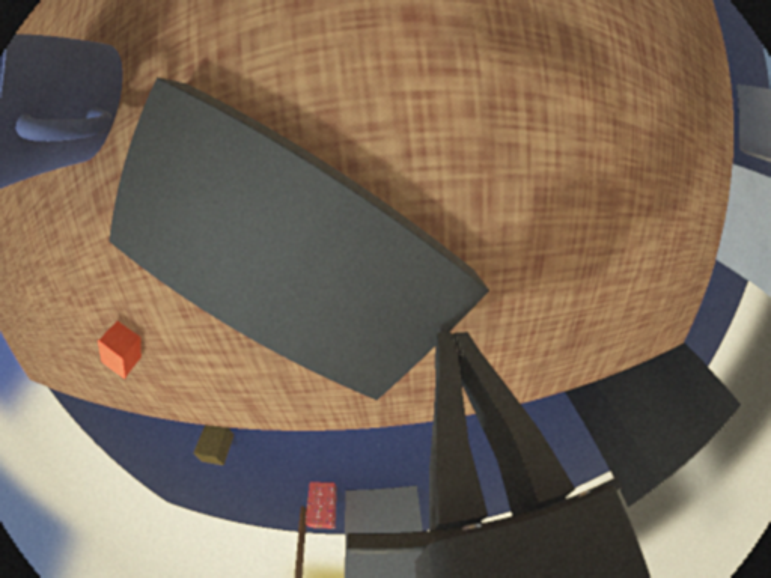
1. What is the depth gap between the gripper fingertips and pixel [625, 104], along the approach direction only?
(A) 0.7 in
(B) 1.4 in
B
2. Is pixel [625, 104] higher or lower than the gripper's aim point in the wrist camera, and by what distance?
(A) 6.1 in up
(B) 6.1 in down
A
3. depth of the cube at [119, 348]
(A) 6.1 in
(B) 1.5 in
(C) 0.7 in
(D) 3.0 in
A
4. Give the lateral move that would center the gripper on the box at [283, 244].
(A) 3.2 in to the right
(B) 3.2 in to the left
B
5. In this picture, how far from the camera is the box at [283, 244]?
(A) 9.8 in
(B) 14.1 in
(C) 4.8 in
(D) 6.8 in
C
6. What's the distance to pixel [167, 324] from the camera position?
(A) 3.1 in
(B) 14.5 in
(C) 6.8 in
C
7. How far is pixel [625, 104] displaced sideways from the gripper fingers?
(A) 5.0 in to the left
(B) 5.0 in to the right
B
